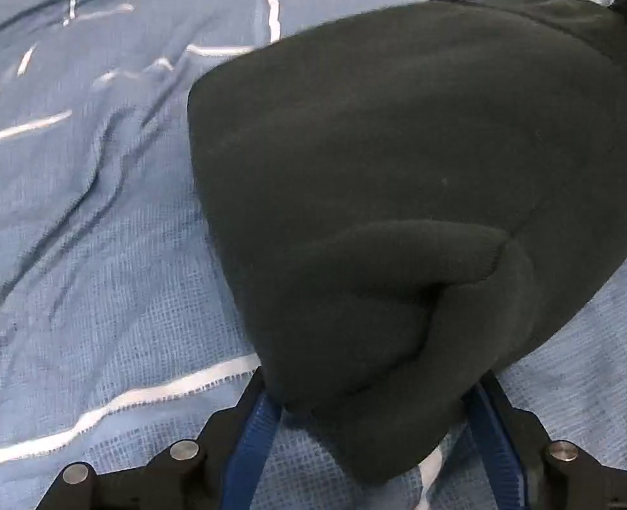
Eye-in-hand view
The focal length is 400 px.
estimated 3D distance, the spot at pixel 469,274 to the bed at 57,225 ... 0.209 m
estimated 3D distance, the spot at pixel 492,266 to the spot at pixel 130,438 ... 0.127 m
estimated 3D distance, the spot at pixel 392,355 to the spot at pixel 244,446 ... 0.041 m
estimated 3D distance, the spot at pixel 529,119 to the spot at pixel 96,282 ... 0.187 m
